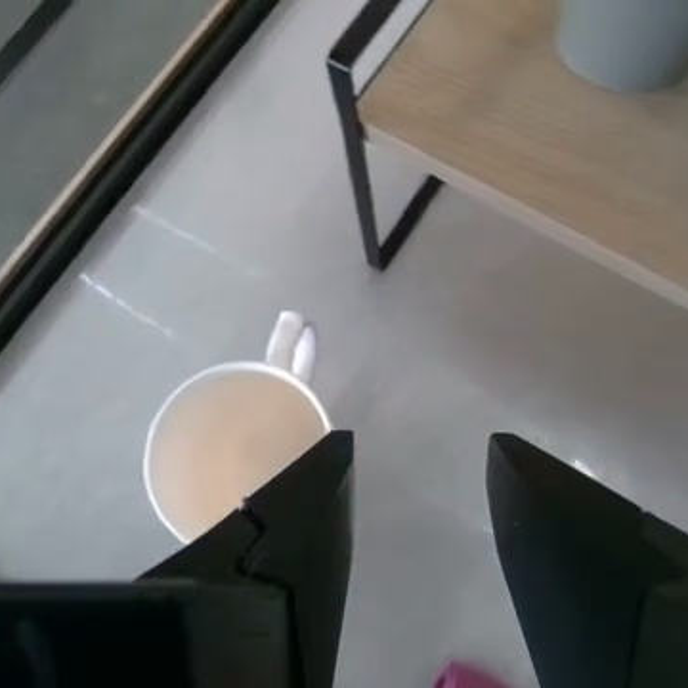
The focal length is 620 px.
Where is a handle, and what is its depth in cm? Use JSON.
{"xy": [295, 341], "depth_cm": 30.2}
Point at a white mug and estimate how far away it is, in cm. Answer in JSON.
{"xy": [239, 421], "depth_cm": 29.0}
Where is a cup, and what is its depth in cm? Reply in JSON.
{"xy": [631, 41], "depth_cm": 22.3}
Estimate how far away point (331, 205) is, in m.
0.408
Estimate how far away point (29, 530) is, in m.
0.364
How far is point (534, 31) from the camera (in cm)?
25.9
